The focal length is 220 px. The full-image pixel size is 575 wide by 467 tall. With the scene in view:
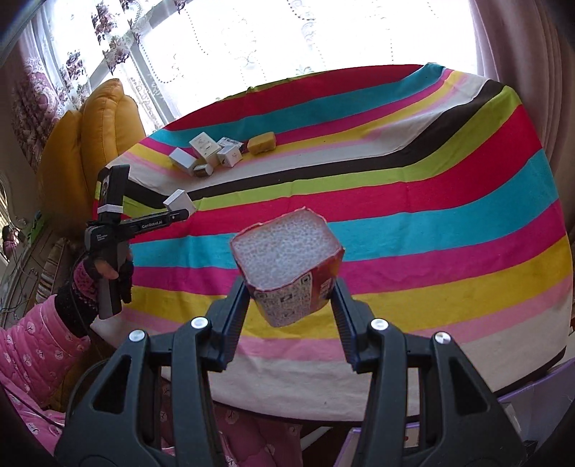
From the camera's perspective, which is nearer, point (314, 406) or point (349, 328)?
point (349, 328)

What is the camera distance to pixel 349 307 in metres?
0.090

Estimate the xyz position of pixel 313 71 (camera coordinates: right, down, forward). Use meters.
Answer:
(0.061, -0.412, 0.480)

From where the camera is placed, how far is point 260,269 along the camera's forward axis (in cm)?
8.3

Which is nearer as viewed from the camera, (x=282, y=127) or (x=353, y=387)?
(x=353, y=387)

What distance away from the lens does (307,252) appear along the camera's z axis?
87 millimetres

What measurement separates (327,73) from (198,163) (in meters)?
0.407

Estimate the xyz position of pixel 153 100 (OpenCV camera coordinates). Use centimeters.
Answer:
(-52.6, -48.7, 62.5)

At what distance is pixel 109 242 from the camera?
0.568 ft

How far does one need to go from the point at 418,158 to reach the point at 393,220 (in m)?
0.145

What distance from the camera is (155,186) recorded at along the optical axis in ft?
1.624

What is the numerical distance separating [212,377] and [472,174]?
42.2cm

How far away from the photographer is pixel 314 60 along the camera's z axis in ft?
1.521

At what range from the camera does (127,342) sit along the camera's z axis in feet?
0.189

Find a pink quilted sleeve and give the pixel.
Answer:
(32,344)

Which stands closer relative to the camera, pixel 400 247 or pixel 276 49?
pixel 400 247

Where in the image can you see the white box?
(179, 201)

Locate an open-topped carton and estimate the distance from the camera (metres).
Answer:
(288,262), 0.085 metres

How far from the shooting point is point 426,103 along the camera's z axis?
1.060 feet

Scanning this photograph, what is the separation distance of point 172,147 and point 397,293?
668mm
